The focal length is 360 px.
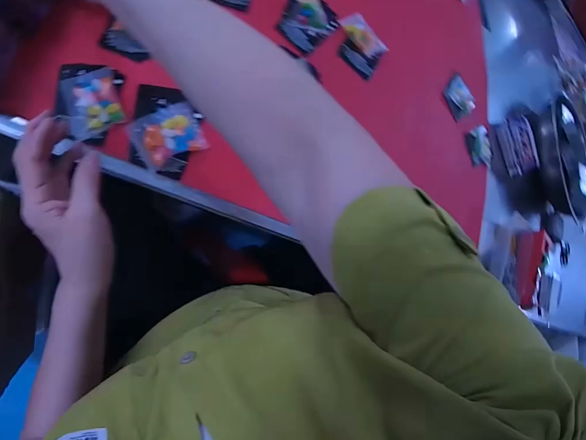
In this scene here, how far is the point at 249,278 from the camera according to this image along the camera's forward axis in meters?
0.583

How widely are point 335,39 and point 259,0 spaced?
11.5cm

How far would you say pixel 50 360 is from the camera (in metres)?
0.246

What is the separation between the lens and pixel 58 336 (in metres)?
0.245

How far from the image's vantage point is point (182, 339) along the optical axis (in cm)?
25.1

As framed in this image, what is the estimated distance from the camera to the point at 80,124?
310mm

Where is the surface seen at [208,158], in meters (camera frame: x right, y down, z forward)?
(-0.093, -0.068, 0.383)

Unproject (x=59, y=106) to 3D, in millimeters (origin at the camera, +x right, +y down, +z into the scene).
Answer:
(-236, -117, 298)

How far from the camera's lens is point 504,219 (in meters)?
0.613

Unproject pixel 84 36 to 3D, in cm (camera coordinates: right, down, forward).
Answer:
(-22.0, -20.4, 30.7)

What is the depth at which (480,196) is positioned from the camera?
57.6 centimetres

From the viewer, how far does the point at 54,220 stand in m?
0.216

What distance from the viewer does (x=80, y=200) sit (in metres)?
0.226
